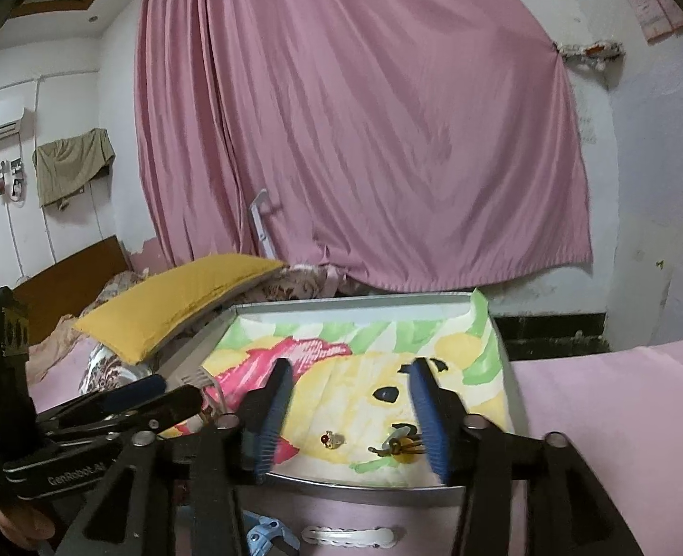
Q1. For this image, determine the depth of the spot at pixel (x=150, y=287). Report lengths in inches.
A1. 26.1

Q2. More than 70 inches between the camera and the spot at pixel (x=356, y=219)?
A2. no

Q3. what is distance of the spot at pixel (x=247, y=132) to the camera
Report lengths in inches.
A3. 51.6

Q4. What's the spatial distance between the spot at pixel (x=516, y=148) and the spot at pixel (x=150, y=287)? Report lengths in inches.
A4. 53.1

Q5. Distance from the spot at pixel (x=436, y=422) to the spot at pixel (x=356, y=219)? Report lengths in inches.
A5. 50.7

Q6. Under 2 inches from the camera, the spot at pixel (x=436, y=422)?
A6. no

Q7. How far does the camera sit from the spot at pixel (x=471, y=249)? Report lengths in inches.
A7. 46.7

